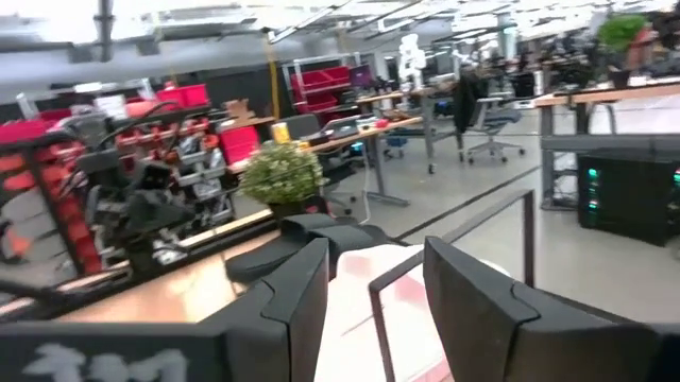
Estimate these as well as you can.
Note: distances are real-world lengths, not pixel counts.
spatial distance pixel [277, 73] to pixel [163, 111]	344 cm.
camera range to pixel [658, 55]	209 cm.
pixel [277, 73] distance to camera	529 cm.
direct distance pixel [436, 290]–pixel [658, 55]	289 cm.
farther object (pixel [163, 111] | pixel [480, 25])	Pixel [480, 25].
